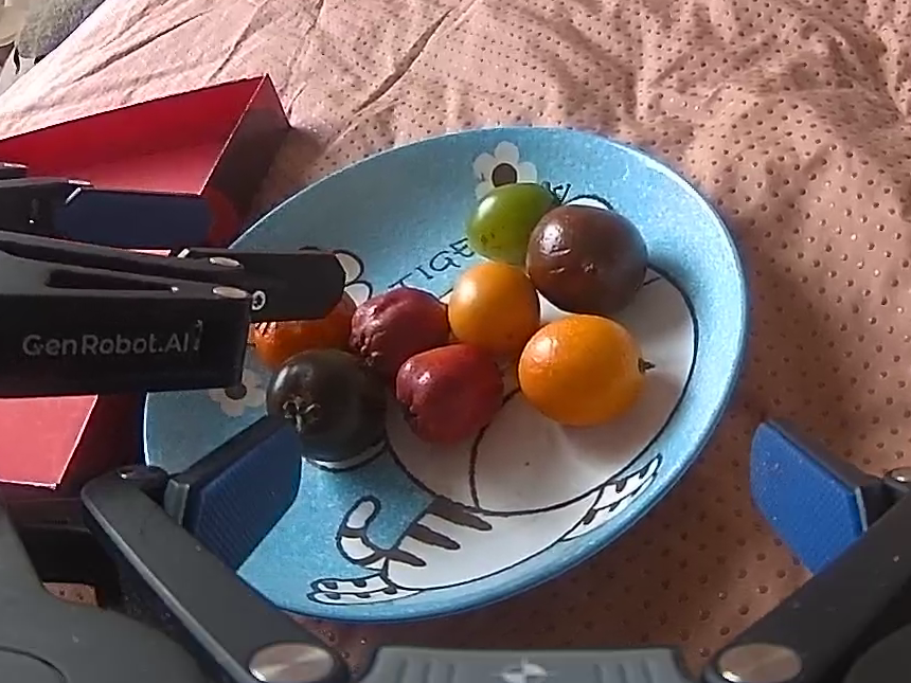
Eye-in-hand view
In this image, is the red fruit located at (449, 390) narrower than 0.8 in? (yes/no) No
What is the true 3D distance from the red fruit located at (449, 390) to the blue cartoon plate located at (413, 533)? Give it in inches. Approximately 1.7 in
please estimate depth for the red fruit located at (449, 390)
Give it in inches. Approximately 8.9 in
